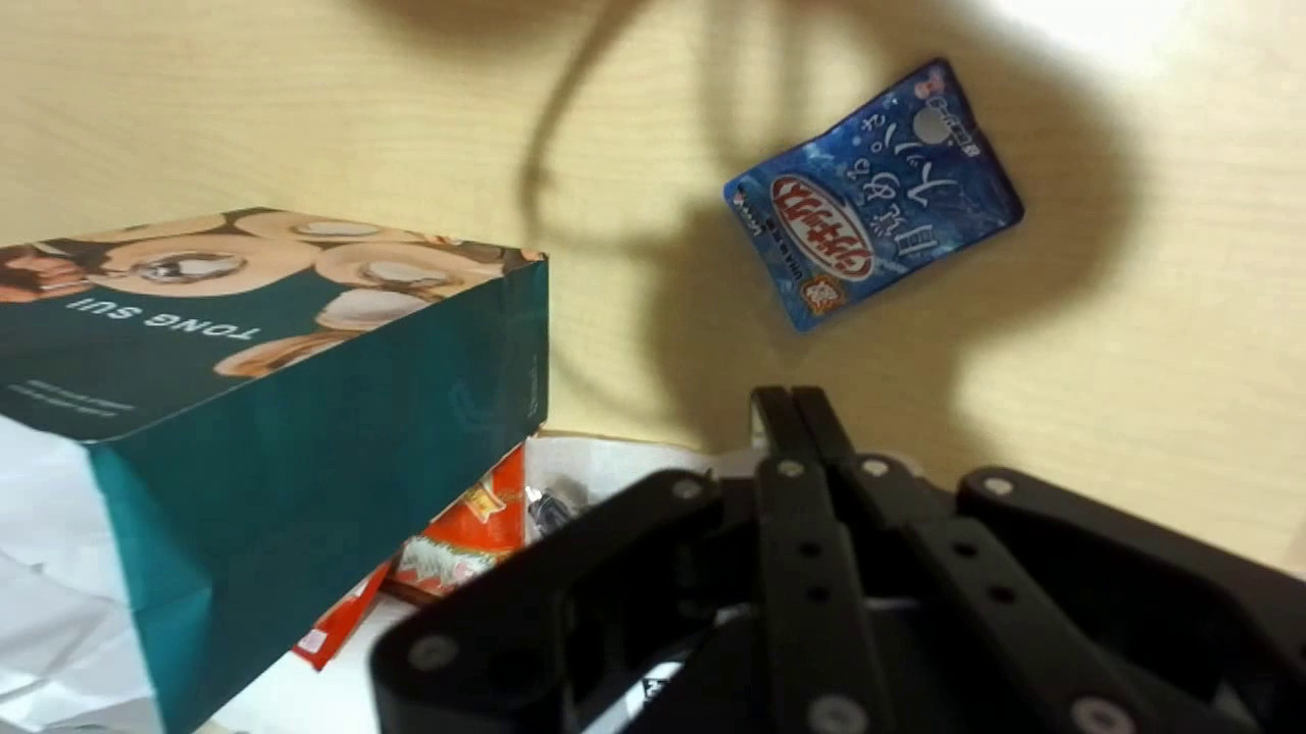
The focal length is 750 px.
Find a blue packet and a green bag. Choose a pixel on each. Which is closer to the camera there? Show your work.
Blue packet: pixel (878, 200), depth ≈ 36.2 cm
Green bag: pixel (337, 488), depth ≈ 28.4 cm
Compare the depths: 28.4 < 36.2
Answer: green bag
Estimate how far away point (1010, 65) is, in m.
0.336
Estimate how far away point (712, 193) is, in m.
0.396
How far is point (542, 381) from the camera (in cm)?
45.5
